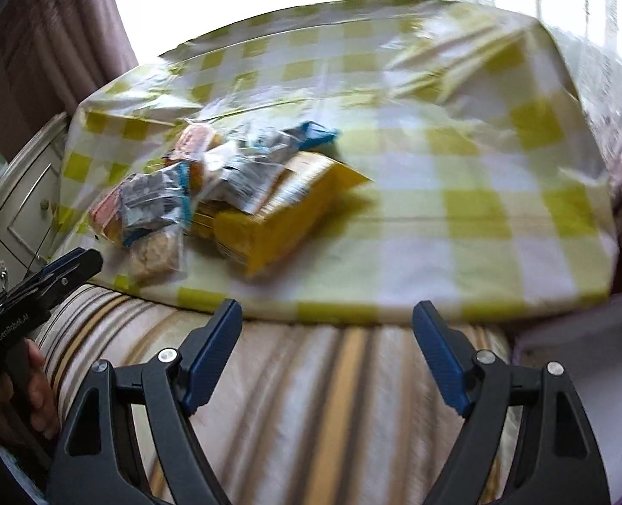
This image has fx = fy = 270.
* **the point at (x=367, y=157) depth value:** 26 cm
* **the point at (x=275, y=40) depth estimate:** 43 cm
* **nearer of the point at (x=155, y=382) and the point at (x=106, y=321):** The point at (x=155, y=382)
